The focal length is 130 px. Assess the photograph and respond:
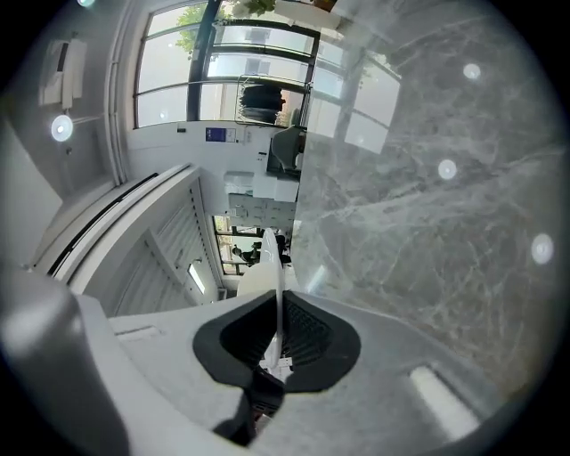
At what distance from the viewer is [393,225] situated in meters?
0.14

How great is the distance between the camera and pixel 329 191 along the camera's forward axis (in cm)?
31.3

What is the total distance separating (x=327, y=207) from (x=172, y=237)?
122.70 inches

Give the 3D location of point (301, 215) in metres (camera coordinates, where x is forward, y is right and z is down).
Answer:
(0.497, 0.072, -0.041)

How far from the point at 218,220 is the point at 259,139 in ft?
8.91

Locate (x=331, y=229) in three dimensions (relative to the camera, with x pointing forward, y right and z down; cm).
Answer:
(29.3, 11.1, 0.8)

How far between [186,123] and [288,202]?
2916 millimetres

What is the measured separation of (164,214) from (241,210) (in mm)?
1651

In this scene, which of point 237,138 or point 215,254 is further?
point 215,254

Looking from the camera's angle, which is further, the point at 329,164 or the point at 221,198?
the point at 221,198

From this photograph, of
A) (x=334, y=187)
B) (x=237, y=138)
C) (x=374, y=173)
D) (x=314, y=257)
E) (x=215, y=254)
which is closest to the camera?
(x=374, y=173)

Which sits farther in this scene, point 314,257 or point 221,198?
point 221,198

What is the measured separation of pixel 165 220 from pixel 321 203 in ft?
9.42

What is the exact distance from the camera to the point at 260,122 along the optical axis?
242.1cm

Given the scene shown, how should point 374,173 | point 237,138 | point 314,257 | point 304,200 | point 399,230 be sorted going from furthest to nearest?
point 237,138 > point 304,200 > point 314,257 > point 374,173 > point 399,230

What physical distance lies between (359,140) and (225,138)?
3116mm

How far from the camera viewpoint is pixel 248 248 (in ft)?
15.63

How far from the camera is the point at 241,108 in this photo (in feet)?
6.70

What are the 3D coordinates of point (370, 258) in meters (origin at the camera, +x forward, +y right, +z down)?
(0.176, 0.131, 0.049)

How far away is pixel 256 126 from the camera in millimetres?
2383

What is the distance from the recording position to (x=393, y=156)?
0.453ft

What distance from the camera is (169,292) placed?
82.52 inches

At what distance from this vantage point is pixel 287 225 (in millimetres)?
3553
